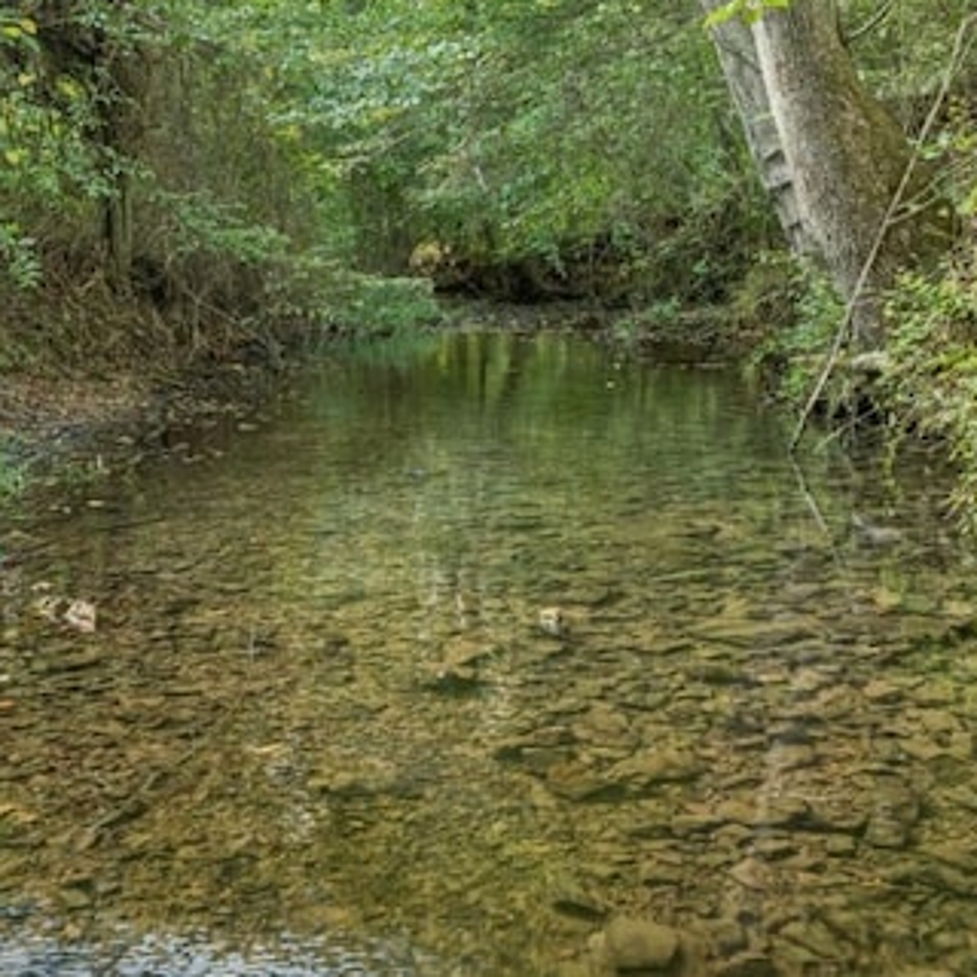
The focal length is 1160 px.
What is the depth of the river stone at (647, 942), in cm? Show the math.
Endpoints: (602, 945), (683, 945)
Physical span ≈ 18.0 cm
Span in the image = 683 - 602 = 81 px
Depth = focal length * physical span / span in the image = 1160 * 18.0 / 81 = 257.8 cm
